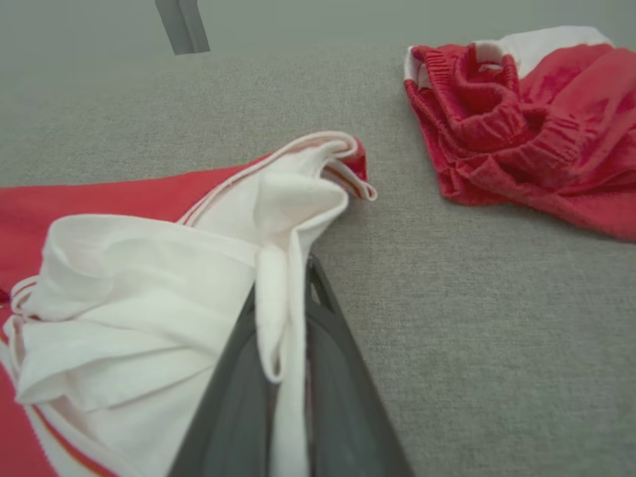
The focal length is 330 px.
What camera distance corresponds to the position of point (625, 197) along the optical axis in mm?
168

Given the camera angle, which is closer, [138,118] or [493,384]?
[493,384]

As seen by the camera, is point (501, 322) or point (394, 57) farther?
point (394, 57)

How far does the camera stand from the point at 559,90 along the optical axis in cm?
19.6

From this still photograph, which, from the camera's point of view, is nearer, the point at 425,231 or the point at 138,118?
the point at 425,231

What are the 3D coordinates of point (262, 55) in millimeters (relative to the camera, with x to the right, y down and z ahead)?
(-53, -175, 305)

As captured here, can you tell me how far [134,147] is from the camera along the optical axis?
8.50 inches

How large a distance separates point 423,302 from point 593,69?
166mm

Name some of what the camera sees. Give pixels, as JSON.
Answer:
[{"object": "cloth", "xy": [278, 318]}]

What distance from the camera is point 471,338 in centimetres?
14.3

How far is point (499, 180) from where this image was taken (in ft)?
0.520

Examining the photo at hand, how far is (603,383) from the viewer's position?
0.134 meters

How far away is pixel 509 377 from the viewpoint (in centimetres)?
13.4

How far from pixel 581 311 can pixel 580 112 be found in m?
0.094

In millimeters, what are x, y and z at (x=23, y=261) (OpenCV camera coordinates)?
(-151, 12, 148)

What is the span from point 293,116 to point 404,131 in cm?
7.7

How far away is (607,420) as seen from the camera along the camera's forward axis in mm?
126

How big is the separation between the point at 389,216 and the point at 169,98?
0.675 ft
